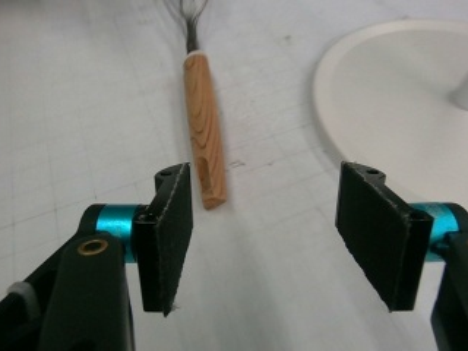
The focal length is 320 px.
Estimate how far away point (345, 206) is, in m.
0.096
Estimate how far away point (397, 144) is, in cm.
19.4
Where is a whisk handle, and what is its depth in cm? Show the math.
Pixel: (201, 104)
Endpoints: (191, 131), (218, 127)
Apparent span = sqrt((218 - 191)^2 + (131 - 127)^2) = 27 px
Actual span: about 1.7 cm
Depth = focal length * actual span / apparent span = 320 * 1.7 / 27 = 20.1 cm
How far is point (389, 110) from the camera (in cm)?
21.1
